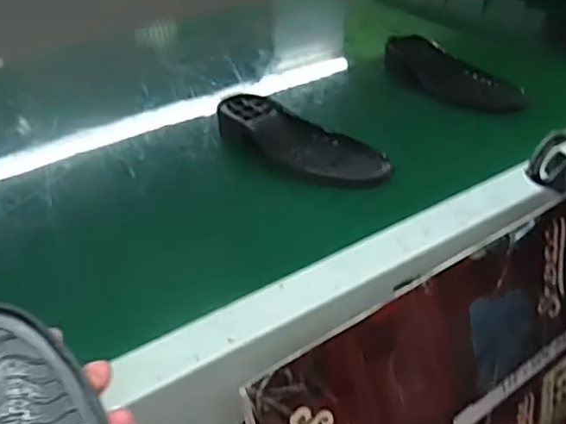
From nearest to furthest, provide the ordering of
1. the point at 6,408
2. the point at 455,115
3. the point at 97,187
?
1. the point at 6,408
2. the point at 97,187
3. the point at 455,115

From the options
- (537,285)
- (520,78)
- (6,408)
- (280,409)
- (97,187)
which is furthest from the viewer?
(520,78)

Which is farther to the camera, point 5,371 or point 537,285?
point 537,285

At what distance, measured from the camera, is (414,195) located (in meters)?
0.636

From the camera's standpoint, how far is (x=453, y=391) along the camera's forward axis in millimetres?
545

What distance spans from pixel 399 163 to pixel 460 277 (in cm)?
20.8

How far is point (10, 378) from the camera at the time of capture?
0.307m

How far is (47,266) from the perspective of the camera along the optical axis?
577 mm

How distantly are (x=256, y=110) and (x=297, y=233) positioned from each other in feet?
0.501

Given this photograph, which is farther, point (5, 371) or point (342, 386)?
point (342, 386)

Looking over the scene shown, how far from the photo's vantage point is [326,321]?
0.494 m

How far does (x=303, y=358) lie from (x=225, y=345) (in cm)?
5.4

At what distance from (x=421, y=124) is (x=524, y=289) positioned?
254 millimetres

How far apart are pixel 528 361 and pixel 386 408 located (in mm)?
182

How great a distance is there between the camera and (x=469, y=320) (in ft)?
1.744

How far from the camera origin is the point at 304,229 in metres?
0.640

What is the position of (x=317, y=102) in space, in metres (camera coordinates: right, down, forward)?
(0.041, -0.130, 0.771)

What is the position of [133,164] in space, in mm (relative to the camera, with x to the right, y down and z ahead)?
(-153, -49, 660)

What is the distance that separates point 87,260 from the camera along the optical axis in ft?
1.940

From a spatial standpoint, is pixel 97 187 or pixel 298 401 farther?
pixel 97 187

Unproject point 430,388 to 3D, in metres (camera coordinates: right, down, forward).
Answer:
(0.119, 0.143, 0.524)

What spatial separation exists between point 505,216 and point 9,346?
1.282ft

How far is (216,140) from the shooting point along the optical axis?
0.694 meters
